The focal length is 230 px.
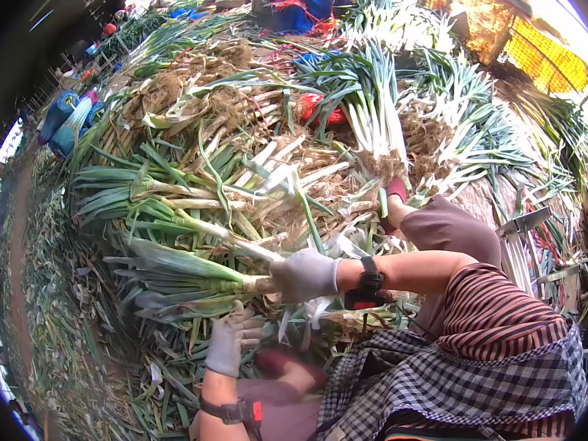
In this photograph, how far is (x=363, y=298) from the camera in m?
0.359

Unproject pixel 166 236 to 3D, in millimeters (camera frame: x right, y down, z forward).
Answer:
(-407, 51, 638)

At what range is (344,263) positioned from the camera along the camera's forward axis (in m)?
0.370

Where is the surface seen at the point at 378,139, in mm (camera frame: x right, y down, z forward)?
(348, -334, 843)

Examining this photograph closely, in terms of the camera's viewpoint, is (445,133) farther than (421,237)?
Yes

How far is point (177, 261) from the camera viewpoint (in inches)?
16.35

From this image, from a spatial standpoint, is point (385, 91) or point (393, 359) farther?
point (385, 91)

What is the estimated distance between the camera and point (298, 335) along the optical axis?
67.9 centimetres

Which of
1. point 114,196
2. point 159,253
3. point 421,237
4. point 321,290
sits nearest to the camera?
point 321,290

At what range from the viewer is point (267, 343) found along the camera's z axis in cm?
70.6

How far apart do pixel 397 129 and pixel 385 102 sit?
0.464ft

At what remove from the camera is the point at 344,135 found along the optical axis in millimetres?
959

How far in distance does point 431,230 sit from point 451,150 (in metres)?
0.612

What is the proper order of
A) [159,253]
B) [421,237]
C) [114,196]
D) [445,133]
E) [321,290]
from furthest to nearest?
[445,133]
[114,196]
[421,237]
[159,253]
[321,290]

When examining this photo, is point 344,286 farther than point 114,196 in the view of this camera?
No

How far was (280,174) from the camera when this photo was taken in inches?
28.09

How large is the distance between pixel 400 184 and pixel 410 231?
0.307 m

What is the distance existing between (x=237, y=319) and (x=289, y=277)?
0.376ft

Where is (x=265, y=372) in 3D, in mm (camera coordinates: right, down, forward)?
(-108, 565, 693)

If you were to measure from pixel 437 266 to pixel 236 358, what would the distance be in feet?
1.159

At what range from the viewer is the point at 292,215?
73.1 centimetres

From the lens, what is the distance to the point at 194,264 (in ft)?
1.345

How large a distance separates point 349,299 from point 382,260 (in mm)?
91
